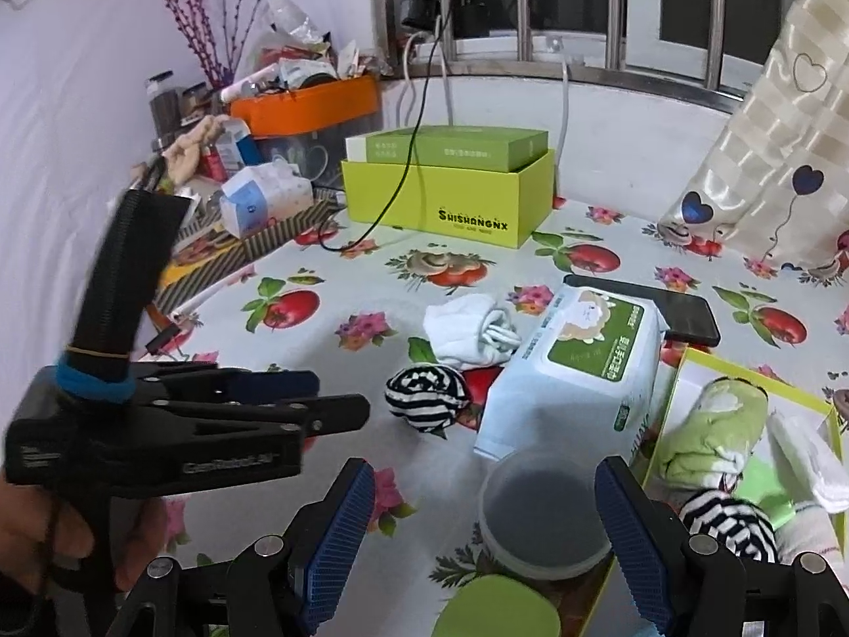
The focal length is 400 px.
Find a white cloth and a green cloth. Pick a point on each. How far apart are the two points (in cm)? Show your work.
White cloth: at (470, 331), depth ~ 30.0 cm
Green cloth: at (707, 452), depth ~ 19.9 cm
Offset across the image ~ 15.5 cm
Depth offset = 30.0 - 19.9 = 10.1 cm
Straight-line distance = sqrt(offset across the image**2 + depth offset**2) = sqrt(15.5**2 + 10.1**2) = 18.5 cm
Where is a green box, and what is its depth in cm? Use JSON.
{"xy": [488, 207], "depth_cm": 45.7}
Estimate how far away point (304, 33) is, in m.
0.502
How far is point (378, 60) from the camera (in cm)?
55.4
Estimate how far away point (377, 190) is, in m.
0.504
